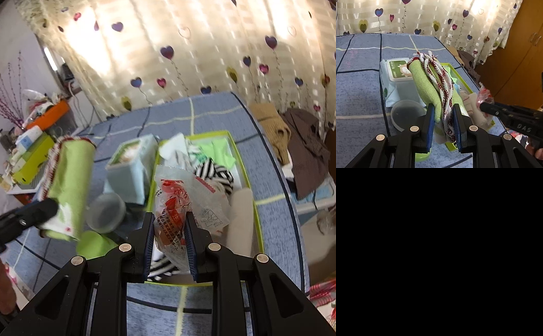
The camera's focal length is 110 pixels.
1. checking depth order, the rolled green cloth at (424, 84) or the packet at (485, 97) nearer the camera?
the rolled green cloth
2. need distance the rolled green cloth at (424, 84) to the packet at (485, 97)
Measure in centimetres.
13 cm
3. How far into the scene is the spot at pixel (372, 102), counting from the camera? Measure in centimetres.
24 cm
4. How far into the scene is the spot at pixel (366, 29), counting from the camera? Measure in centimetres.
45 cm
